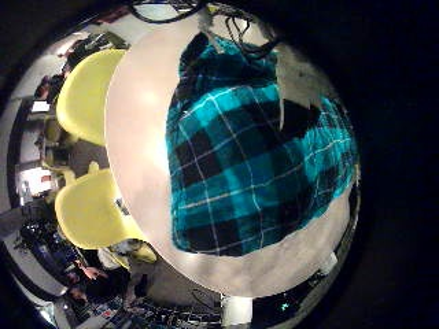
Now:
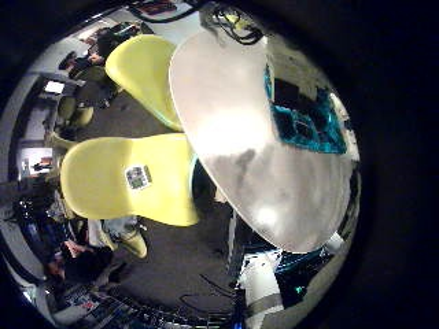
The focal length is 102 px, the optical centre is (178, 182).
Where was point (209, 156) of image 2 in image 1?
[157, 244]
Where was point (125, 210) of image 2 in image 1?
[121, 236]
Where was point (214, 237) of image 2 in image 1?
hidden
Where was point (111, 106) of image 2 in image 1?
hidden
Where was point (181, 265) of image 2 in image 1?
hidden
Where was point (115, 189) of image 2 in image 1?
[108, 218]
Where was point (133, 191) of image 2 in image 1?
[125, 217]
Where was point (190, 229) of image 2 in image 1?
hidden
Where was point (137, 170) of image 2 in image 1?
hidden
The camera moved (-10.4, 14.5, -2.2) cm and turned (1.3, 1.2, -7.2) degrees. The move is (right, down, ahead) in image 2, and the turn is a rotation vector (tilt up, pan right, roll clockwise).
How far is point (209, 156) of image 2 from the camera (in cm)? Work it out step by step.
Match in image 1: (157, 244)
Lens distortion: too large to triangulate
Depth by eye ≈ 17.2 cm
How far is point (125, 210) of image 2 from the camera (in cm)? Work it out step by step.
Match in image 1: (121, 236)
Lens distortion: too large to triangulate
Depth by eye ≈ 60.8 cm
